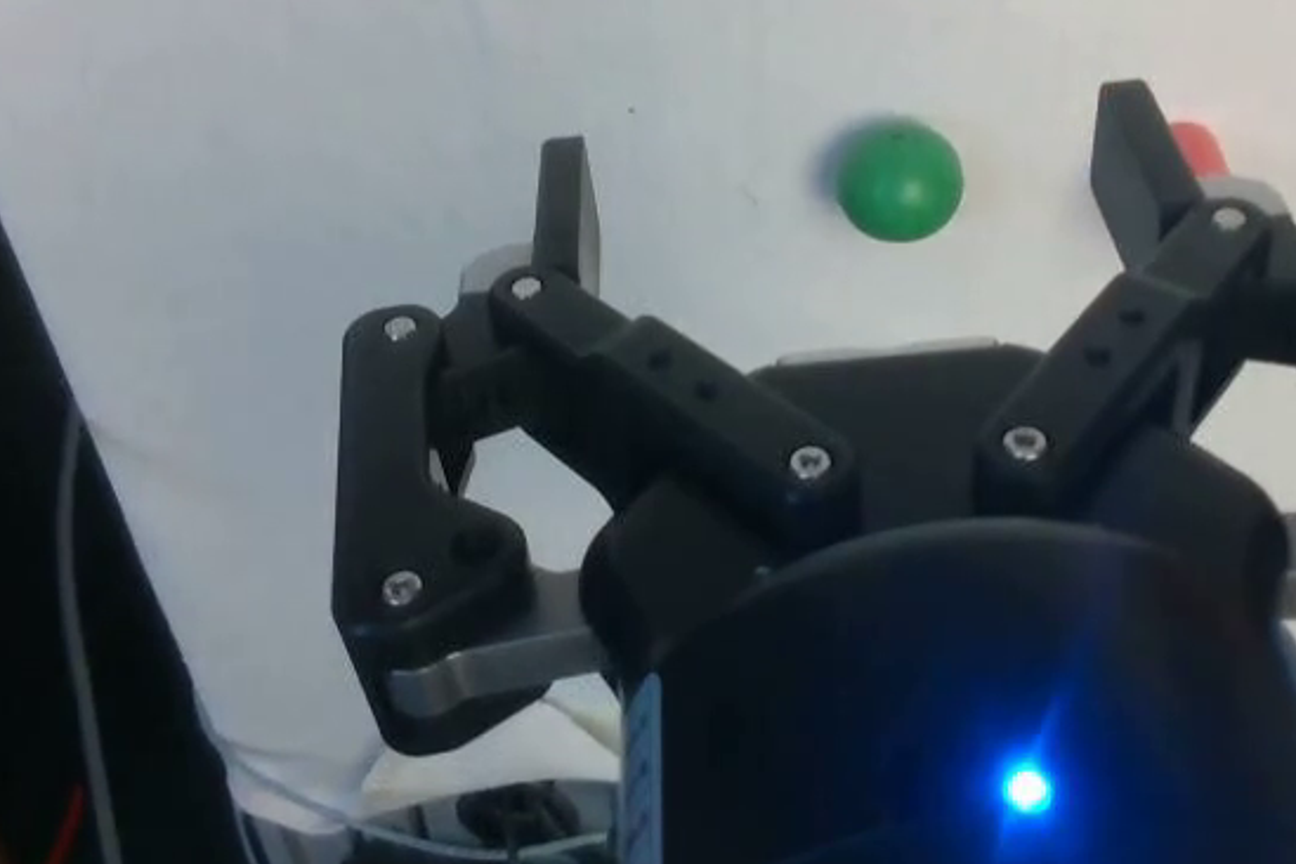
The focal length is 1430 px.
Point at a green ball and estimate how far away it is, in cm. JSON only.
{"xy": [900, 182], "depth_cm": 49.2}
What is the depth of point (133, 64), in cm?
52.9
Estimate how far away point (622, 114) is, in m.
0.53
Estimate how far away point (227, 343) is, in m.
0.61
